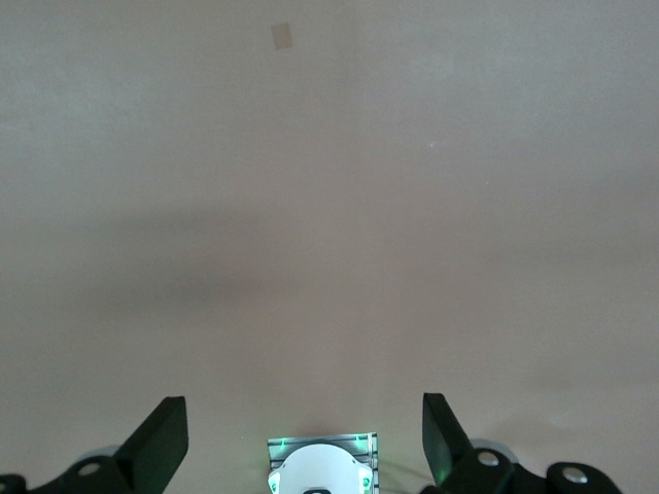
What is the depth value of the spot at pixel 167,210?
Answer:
57.9 cm
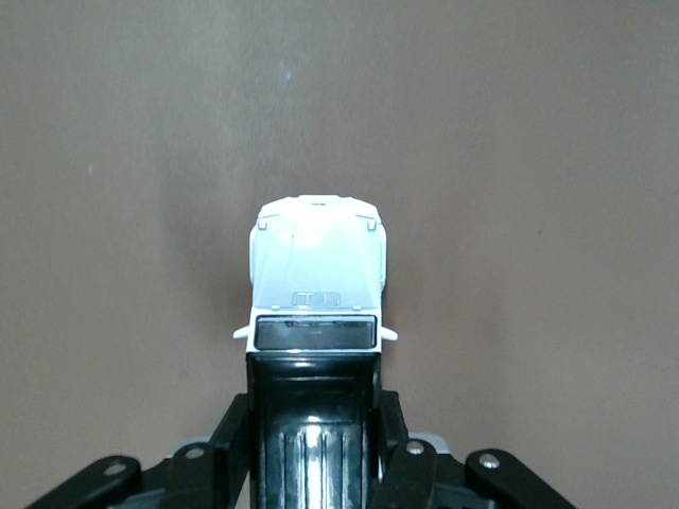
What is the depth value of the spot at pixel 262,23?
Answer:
17.0 cm
